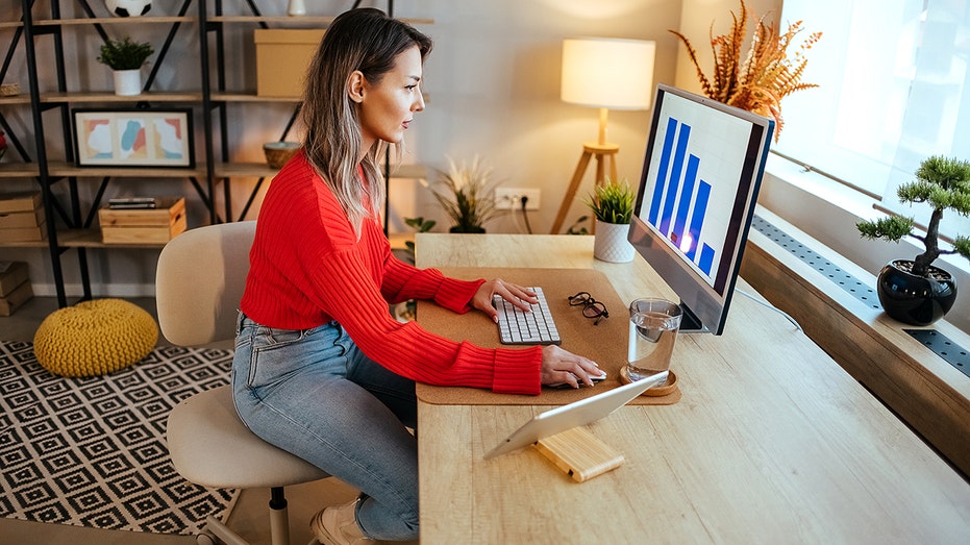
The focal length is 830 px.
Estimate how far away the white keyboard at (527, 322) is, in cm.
154.6
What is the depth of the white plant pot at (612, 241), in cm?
197.5
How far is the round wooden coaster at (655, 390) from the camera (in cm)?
131.3
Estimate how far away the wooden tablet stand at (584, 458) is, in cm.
110.4
